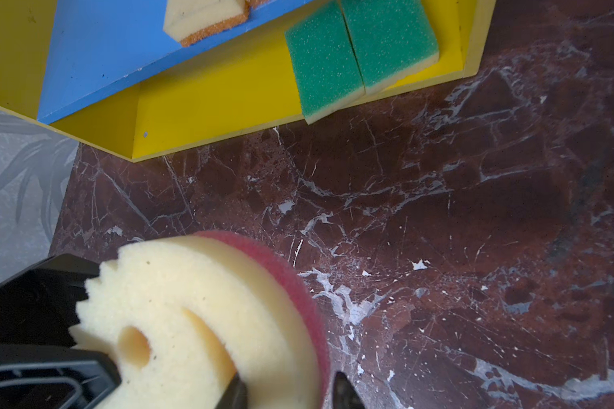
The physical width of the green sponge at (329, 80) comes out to 6.7 centimeters.
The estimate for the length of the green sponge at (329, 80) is 11.3 centimeters.
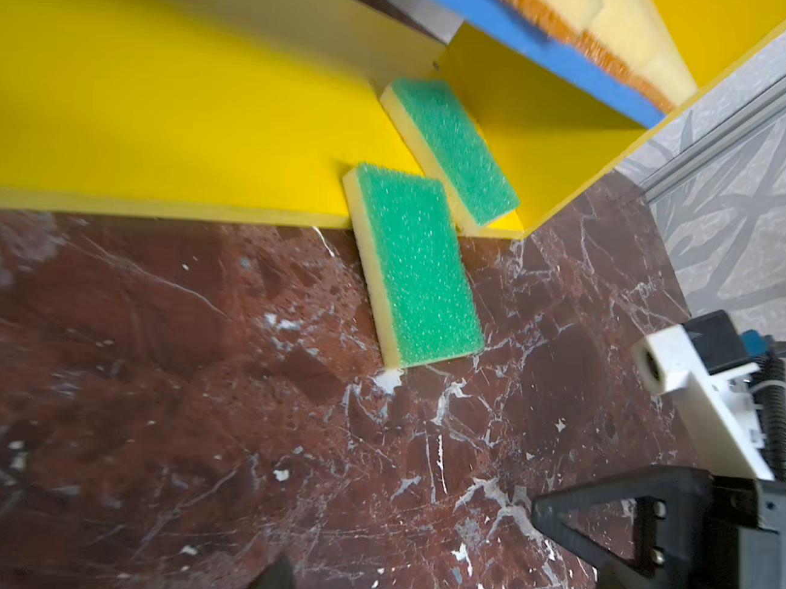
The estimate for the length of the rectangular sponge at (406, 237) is 11.5 centimeters.
